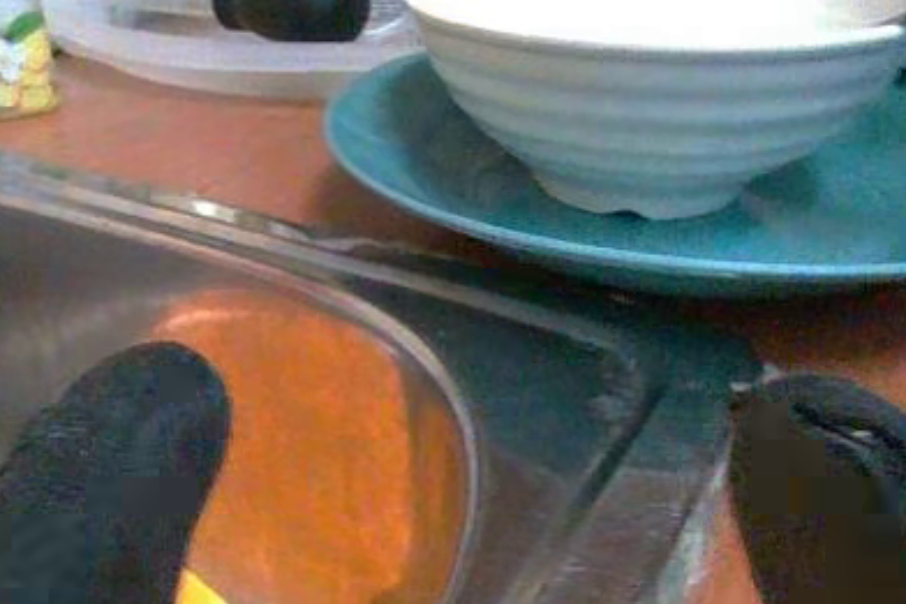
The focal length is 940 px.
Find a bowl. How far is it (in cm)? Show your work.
Position in the image: (650, 79)
Endpoints: (447, 84), (888, 84)
Span in pixels = 888 - 447 = 441 px
Real span: about 12.3 cm
Distance from the camera = focal length * real span / span in pixels = 940 * 12.3 / 441 = 26.2 cm
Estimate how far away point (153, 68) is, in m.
0.466
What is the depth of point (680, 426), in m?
0.212
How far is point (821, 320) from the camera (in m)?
0.256
